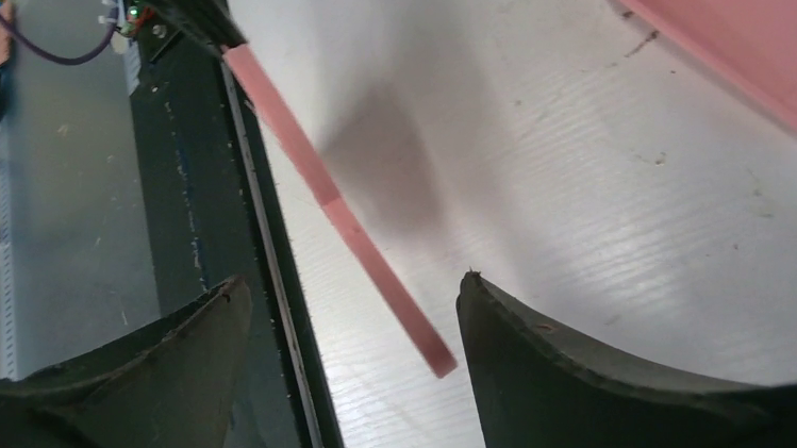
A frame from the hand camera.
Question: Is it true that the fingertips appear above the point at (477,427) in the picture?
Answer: Yes

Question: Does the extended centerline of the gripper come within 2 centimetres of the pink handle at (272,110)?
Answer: No

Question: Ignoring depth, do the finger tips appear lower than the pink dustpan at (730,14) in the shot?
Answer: Yes

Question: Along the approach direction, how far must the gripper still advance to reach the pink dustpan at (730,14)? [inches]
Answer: ~4.4 inches

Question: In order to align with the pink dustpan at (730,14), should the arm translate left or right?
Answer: Right

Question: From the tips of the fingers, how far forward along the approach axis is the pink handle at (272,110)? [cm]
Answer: ~6.7 centimetres

